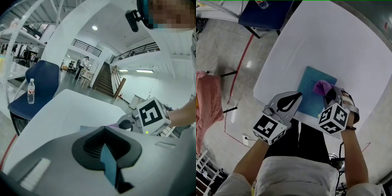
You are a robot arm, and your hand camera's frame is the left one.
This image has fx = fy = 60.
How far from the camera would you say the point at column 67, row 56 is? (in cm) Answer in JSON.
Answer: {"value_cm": 422.1}
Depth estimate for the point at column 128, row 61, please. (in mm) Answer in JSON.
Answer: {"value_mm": 2836}
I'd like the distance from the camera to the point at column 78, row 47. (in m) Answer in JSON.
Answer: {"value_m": 4.091}
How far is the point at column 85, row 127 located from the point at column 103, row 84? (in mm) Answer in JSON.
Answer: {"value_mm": 3170}
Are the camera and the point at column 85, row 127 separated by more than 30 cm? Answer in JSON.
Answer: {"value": false}
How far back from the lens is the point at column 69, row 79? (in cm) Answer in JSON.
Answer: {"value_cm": 258.6}
